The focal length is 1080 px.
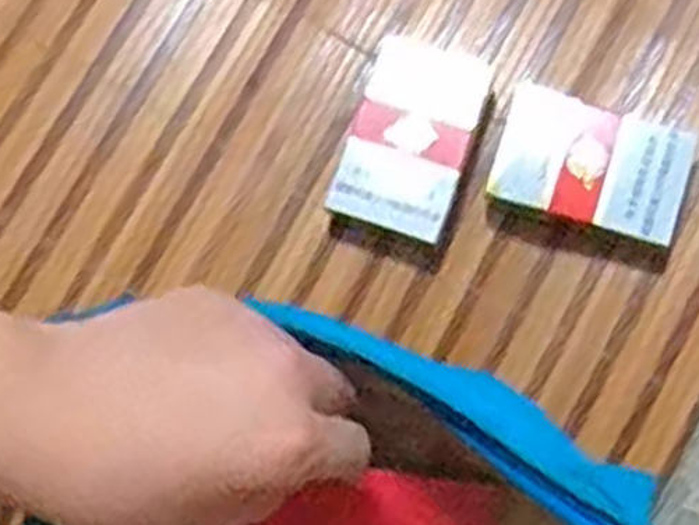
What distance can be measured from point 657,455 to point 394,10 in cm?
24.2

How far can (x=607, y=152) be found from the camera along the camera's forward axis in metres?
0.485

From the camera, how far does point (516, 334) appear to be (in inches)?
19.45

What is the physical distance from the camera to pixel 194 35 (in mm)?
524

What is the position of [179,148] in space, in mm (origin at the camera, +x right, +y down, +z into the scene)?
(-79, -53, 510)

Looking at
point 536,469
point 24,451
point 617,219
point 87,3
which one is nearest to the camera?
point 24,451

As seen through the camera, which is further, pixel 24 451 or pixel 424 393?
pixel 424 393

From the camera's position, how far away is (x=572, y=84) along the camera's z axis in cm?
50.4

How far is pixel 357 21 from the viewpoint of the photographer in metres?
0.519

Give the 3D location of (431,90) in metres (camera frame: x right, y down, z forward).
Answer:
(0.038, -0.079, 0.493)

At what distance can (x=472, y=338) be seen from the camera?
496 millimetres

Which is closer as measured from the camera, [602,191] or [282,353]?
[282,353]

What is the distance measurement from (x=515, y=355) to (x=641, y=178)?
0.323ft

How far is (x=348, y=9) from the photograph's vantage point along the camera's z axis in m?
0.521

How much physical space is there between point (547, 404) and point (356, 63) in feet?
0.600

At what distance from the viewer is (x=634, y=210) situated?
47.2cm

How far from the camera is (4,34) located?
53.3 cm

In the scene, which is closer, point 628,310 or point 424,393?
point 424,393

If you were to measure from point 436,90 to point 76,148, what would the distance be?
0.556 feet

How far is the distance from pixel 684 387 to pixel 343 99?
0.205 m

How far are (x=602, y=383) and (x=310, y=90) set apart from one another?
19.2 cm

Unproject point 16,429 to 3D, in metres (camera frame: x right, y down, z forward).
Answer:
(-0.094, 0.047, 0.318)

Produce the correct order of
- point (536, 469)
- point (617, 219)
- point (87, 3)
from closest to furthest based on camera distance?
point (536, 469)
point (617, 219)
point (87, 3)
